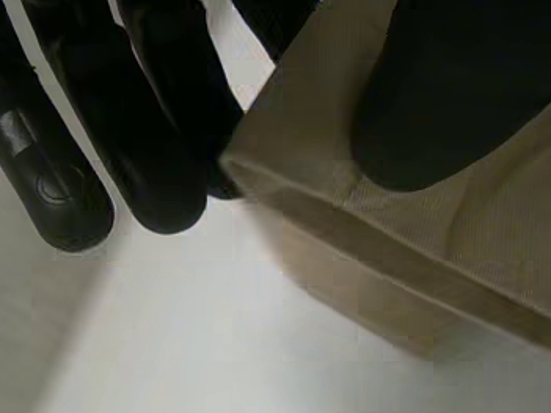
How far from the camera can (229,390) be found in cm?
35.0

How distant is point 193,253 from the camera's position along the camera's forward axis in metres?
0.490

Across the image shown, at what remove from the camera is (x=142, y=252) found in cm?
58.5

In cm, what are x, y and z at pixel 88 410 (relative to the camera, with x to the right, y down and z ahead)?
(-15.9, 17.4, 50.5)

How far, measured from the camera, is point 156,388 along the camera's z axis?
1.383 feet

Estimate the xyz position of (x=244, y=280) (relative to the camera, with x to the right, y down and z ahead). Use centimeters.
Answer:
(-2.1, 4.9, 40.9)

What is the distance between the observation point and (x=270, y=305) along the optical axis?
368 mm

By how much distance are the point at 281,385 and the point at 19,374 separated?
0.405 metres

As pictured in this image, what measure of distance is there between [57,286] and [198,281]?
240 millimetres

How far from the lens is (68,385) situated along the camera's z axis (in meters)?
0.577

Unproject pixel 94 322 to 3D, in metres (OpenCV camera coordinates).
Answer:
(-0.180, 0.116, 0.598)

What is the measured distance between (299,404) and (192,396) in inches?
4.06

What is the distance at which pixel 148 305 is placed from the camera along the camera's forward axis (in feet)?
1.682

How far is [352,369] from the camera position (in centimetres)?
28.5

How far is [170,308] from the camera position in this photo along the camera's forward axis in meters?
0.472
